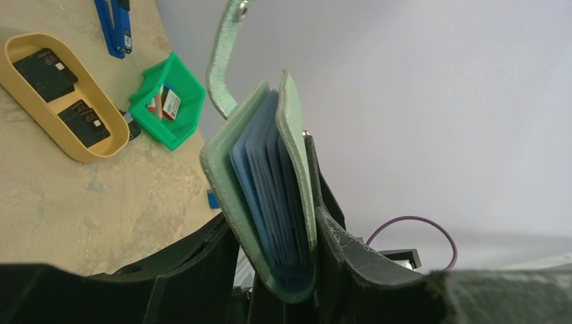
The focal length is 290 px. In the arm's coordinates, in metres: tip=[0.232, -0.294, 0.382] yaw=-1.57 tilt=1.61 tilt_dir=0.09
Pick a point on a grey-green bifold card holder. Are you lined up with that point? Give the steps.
Grey-green bifold card holder: at (239, 113)
Where the gripper would land, going straight down: left of the image
Error right in the image ~ -0.054 m, ignoring height (the point only appears right of the landing spot because of the viewpoint)
Error up in the image ~ 0.009 m
Image right, in the arm's axes = (cos(yaw), sin(yaw)) = (cos(-1.57), sin(-1.57)) = (0.001, -1.000)
Image up, in the arm's axes = (-sin(yaw), cos(yaw)) = (1.000, 0.001)
Move = error right * image right + error up * image up = -0.054 * (0.001, -1.000) + 0.009 * (1.000, 0.001) = (0.009, 0.054) m
Target = tip + move = (0.232, -0.294) + (0.009, 0.054) = (0.241, -0.240) m
Length of the move = sqrt(0.009**2 + 0.054**2) = 0.055 m
Lined up (within 0.02 m)? 0.055 >= 0.02, so no
